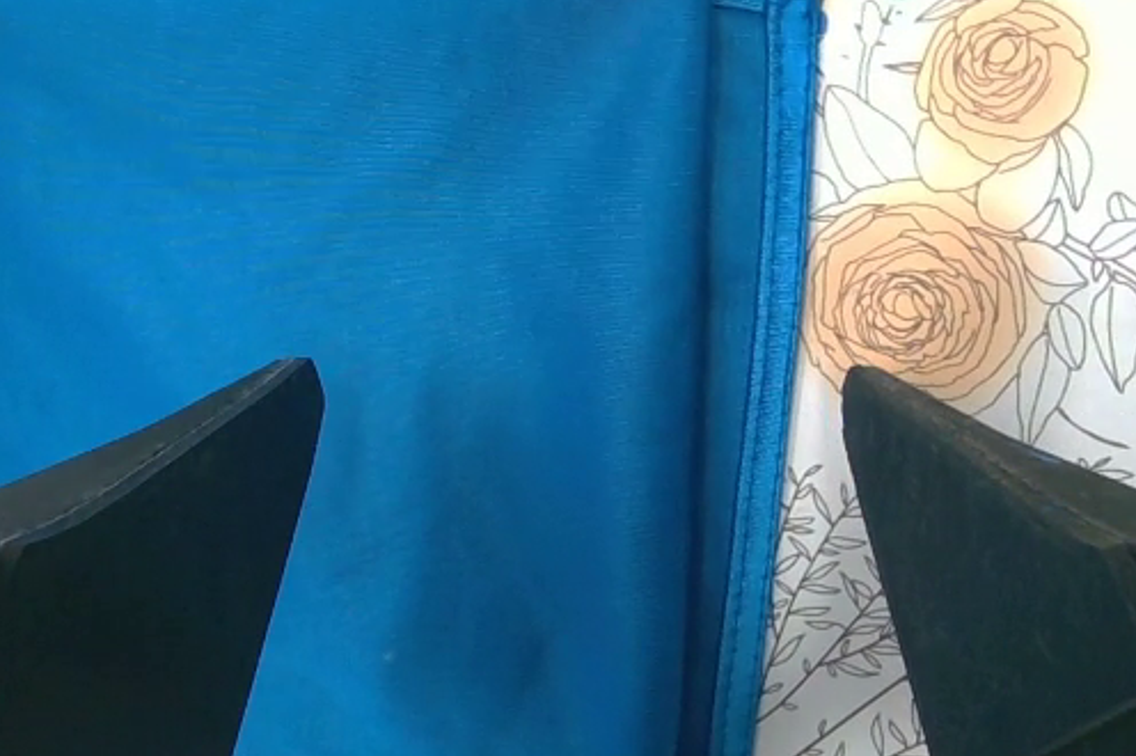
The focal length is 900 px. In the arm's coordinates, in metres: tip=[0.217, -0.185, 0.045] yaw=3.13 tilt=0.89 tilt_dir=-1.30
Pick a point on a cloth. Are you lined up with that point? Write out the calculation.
Cloth: pixel (475, 159)
Going straight down, the gripper lands at: (612, 370)
Gap right in the picture ≈ -0.028 m
Gap up in the picture ≈ 0.040 m
Picture right, in the arm's axes = (cos(yaw), sin(yaw)) = (cos(3.13), sin(3.13)) = (-1.000, 0.012)
Picture up, in the arm's axes = (-sin(yaw), cos(yaw)) = (-0.012, -1.000)
Move = gap right × picture right + gap up × picture up = -0.028 × (-1.000, 0.012) + 0.040 × (-0.012, -1.000) = (0.028, -0.040) m
Goal = tip + move = (0.217, -0.185) + (0.028, -0.040) = (0.245, -0.225) m
Length of the move = √(0.028² + (-0.040)²) = 0.049 m
Lined up (within 0.02 m)? 0.049 ≥ 0.02, so no
